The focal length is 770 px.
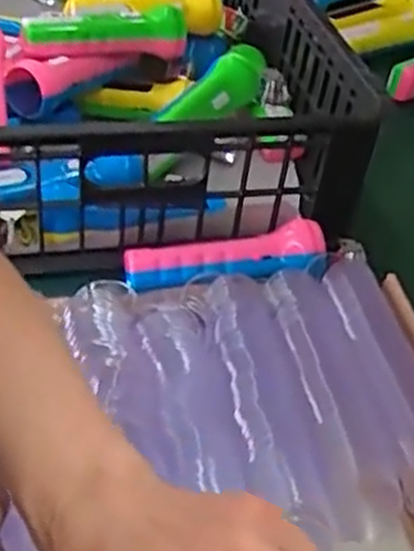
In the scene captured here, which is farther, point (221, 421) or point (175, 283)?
point (175, 283)

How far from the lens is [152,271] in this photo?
0.584 meters

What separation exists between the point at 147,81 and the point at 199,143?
0.695 ft

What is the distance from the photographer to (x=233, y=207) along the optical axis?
630 mm

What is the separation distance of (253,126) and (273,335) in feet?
0.497

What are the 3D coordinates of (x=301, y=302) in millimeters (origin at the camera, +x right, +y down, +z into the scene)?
(70, 20, 574)

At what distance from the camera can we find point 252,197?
61.5 centimetres

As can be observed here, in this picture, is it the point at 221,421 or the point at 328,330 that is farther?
the point at 328,330

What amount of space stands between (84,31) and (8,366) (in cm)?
46.1

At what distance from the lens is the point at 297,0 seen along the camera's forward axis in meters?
0.727

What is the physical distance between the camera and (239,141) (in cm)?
57.2

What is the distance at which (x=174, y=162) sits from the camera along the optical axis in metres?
0.725

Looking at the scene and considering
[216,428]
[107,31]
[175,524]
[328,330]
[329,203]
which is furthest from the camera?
[107,31]

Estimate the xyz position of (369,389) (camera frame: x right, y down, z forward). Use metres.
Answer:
(0.109, 0.077, 0.517)

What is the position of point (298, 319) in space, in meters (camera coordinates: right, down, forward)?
(0.067, 0.032, 0.562)

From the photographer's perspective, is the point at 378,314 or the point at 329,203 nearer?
the point at 378,314

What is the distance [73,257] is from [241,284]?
13.7 cm

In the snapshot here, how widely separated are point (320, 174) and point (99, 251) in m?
0.185

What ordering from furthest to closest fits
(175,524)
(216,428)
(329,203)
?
(329,203)
(216,428)
(175,524)

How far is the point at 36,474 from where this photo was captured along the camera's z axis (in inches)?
11.49

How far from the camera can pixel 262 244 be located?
1.992 feet

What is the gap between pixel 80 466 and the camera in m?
0.294

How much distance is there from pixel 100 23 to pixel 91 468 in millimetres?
517
